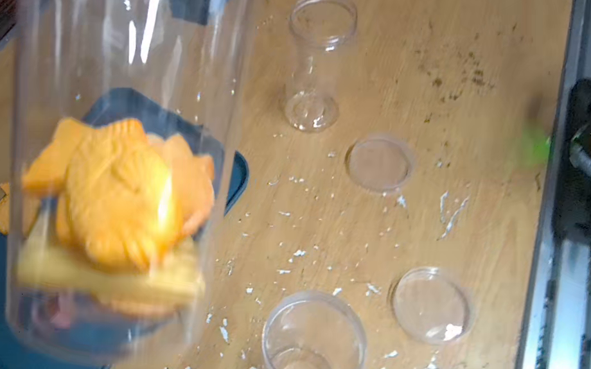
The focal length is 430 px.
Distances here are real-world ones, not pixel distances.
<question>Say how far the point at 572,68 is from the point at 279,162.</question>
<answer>Approximately 35.5cm</answer>
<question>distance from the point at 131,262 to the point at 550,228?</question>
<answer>Approximately 45.4cm</answer>
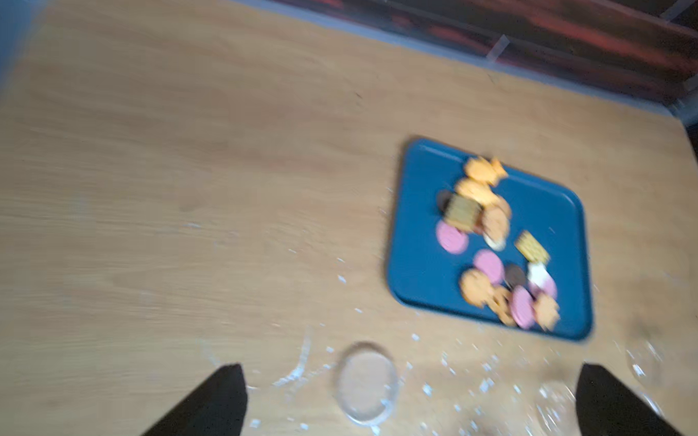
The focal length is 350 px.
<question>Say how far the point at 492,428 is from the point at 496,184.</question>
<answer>Approximately 30.1cm</answer>
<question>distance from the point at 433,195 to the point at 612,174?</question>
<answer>Approximately 37.8cm</answer>
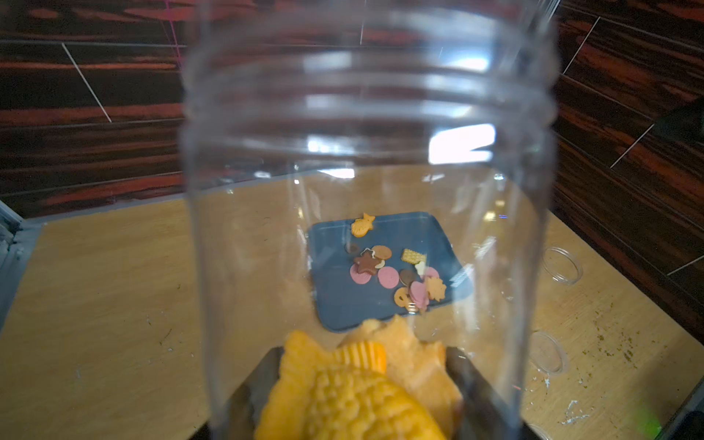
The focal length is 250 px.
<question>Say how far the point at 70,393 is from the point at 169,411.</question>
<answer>Approximately 12.7cm</answer>
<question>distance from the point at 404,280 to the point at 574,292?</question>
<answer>Approximately 39.8cm</answer>
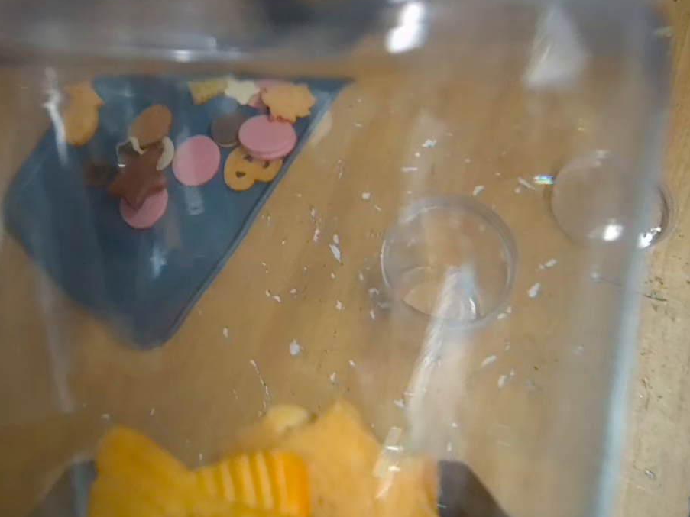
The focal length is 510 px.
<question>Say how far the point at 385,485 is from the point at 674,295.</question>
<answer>Approximately 34.8cm</answer>
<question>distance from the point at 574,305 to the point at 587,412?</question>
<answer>Approximately 6.1cm</answer>
